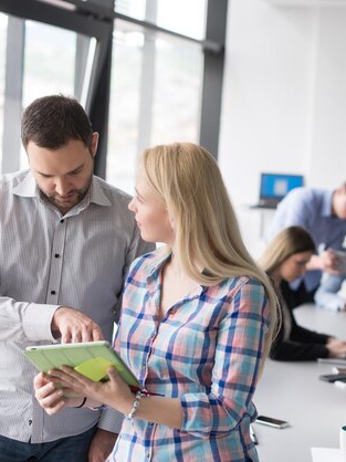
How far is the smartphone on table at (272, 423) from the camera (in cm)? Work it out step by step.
Edges: (255, 418), (289, 426)
Real span: about 11.4 cm
Span in the image = sqrt((289 - 255)^2 + (426 - 418)^2) = 35 px
Focal length: about 860 px
Distance = focal length * real span / span in the image = 860 * 11.4 / 35 = 280.1 cm
